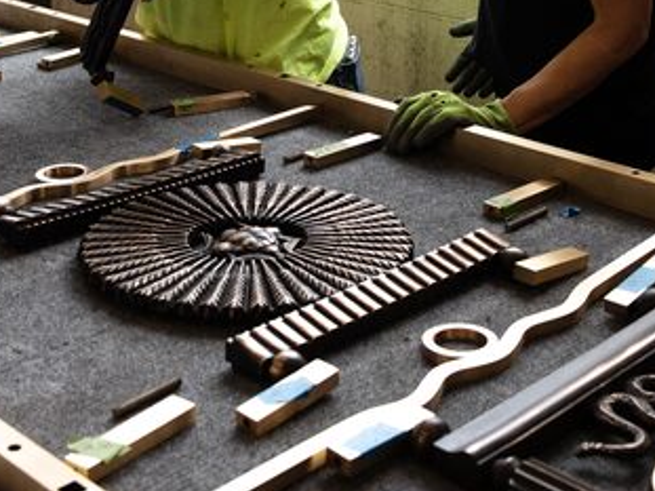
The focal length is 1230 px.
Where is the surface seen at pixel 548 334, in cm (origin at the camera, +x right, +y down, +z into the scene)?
(21, 8, 118)

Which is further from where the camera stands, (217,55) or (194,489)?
(217,55)

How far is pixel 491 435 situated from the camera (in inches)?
38.2

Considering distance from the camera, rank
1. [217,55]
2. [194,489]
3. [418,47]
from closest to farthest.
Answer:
1. [194,489]
2. [217,55]
3. [418,47]

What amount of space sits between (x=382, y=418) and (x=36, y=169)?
0.80 meters

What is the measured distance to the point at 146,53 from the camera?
7.04 feet

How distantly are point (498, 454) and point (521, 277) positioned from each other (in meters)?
0.35

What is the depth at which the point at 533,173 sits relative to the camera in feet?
5.13

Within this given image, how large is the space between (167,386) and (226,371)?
6 centimetres

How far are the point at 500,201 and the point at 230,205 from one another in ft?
1.03

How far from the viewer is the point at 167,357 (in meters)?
1.17

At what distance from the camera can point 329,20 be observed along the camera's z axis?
2.07 m

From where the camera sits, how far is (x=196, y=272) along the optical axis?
1.29 meters

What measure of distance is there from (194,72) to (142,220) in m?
0.69

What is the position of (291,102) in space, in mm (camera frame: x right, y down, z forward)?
(-54, -220, 1889)

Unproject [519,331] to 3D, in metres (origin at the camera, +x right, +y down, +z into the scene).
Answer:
(0.18, 0.08, 1.15)

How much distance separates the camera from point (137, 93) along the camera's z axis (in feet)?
6.52

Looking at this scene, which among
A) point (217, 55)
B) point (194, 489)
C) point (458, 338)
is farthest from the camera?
point (217, 55)

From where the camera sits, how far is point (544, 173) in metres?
1.55

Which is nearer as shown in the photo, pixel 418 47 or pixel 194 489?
pixel 194 489

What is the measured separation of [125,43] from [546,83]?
2.83 feet

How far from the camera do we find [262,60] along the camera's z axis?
2.02 m

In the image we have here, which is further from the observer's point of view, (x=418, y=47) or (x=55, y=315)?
(x=418, y=47)
